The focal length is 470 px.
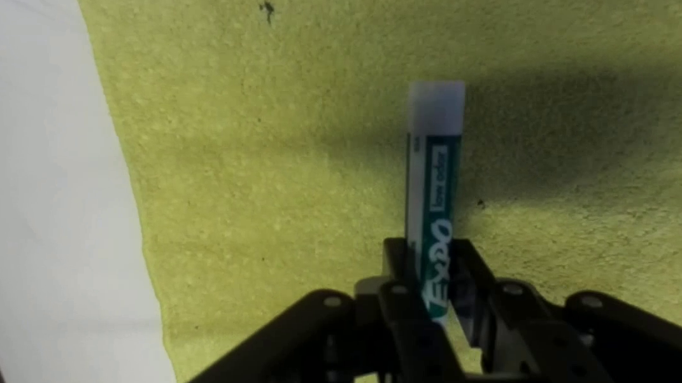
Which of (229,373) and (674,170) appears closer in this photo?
(229,373)

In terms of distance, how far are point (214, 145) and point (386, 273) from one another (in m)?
0.095

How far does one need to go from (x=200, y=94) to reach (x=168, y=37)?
25 millimetres

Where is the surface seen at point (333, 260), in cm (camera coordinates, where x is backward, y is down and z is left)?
(-20.7, 3.1, 0.3)

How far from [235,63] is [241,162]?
0.132 ft

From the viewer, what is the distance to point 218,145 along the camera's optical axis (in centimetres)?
19.9

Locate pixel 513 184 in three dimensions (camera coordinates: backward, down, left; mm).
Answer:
(-183, -3, -68)

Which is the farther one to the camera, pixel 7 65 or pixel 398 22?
pixel 7 65

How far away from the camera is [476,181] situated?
185 millimetres

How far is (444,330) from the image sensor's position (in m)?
0.101

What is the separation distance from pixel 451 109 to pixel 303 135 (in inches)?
2.58

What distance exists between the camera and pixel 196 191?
0.682 ft

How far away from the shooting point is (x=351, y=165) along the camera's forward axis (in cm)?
19.2

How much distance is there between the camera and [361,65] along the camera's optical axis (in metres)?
0.178

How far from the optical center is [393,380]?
3.93 inches

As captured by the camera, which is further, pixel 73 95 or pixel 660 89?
pixel 73 95

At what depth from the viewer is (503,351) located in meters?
0.116
